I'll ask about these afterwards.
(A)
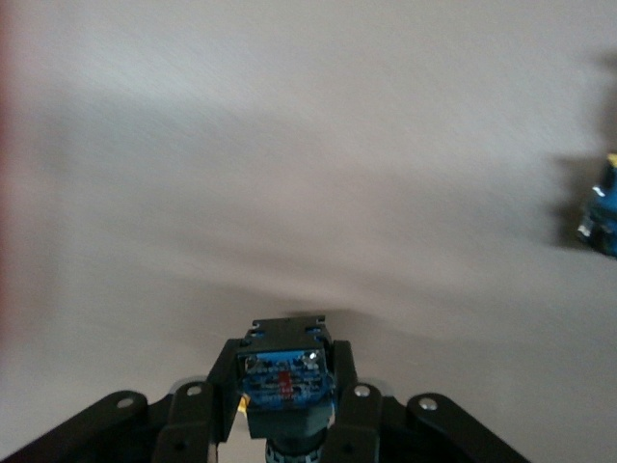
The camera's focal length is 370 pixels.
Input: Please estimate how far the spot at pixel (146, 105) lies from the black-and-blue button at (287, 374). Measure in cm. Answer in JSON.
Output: {"answer_cm": 13.1}
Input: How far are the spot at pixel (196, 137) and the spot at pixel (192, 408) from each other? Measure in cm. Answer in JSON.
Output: {"answer_cm": 11.3}
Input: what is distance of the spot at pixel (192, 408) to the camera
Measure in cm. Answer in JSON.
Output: {"answer_cm": 10.7}
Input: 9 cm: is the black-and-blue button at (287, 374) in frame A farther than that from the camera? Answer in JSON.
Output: {"answer": true}
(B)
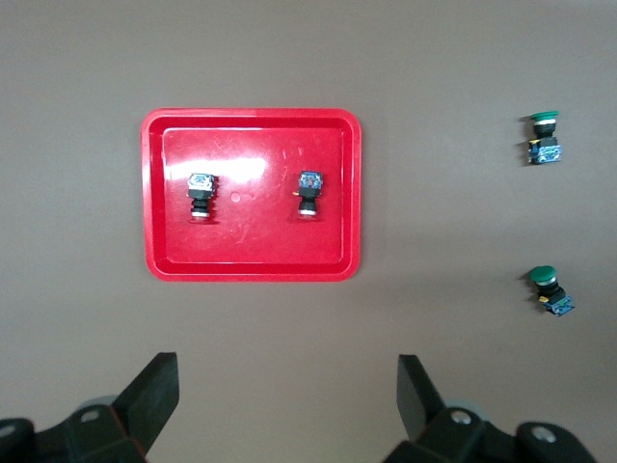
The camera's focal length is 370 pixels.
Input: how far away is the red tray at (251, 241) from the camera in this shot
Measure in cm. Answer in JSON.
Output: {"answer_cm": 60.7}
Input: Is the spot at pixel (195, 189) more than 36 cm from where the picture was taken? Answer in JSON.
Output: {"answer": true}
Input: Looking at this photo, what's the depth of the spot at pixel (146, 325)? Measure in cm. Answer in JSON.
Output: {"answer_cm": 61.9}
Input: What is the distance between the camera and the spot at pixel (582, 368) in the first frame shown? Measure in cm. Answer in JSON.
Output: {"answer_cm": 17.1}
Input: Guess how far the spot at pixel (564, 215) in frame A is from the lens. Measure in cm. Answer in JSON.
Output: {"answer_cm": 15.7}
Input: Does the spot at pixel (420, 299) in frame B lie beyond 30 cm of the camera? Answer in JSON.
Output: {"answer": true}
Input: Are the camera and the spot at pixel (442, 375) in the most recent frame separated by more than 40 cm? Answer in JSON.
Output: {"answer": true}
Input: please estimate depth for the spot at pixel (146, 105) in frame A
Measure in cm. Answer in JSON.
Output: {"answer_cm": 16.7}
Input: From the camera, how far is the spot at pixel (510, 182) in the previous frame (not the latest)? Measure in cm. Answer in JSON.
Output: {"answer_cm": 15.7}
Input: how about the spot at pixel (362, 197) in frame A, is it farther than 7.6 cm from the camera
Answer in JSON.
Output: {"answer": true}
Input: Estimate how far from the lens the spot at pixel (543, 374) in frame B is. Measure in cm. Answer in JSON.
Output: {"answer_cm": 64.5}
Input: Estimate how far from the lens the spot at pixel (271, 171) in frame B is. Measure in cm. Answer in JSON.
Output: {"answer_cm": 59.5}
